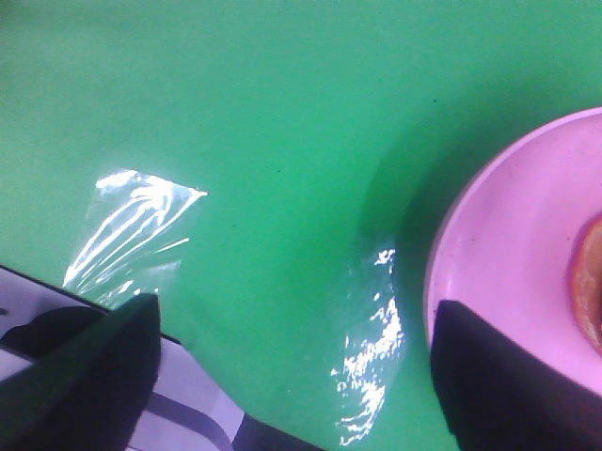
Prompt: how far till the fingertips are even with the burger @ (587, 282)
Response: 11.7 cm

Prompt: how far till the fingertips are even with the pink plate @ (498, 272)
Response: 11.8 cm

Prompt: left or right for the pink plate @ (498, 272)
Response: right

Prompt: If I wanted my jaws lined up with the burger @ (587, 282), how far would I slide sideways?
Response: 15.4 cm right

